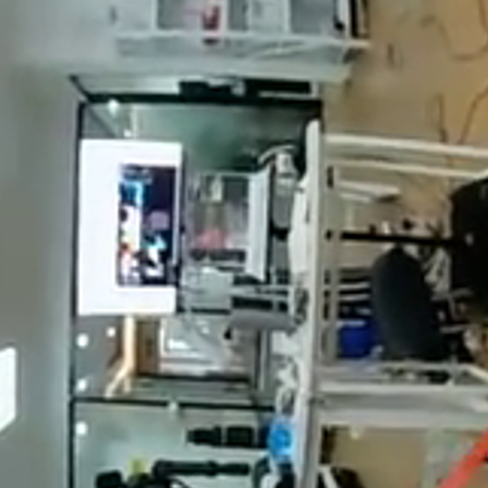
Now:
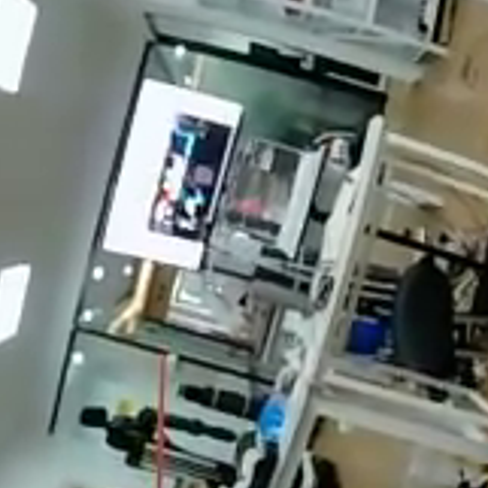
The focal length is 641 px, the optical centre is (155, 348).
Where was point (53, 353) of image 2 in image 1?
[55, 428]
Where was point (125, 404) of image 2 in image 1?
[137, 462]
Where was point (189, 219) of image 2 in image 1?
[155, 266]
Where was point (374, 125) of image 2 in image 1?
[311, 131]
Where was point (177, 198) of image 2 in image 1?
[139, 249]
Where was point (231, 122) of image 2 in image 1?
[174, 162]
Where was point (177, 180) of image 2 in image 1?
[135, 231]
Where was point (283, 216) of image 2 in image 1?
[245, 242]
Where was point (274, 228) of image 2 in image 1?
[239, 256]
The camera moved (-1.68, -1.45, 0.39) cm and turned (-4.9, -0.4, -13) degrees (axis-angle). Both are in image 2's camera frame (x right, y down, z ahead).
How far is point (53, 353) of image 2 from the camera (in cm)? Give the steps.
In image 1: (55, 428)
Lens distortion: small
Without the rotation = (55, 428) rotated by (4.9, 0.4, 13) degrees = (51, 349)
Shift in y = 349 − 353 = -4 px, too small to triangulate
Estimated depth ≈ 598.1 cm
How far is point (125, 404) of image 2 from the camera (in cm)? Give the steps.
In image 1: (137, 462)
Lens distortion: small
Without the rotation = (137, 462) rotated by (4.9, 0.4, 13) degrees = (123, 400)
Shift in y = 400 − 404 = -4 px, too small to triangulate
Estimated depth ≈ 593.9 cm
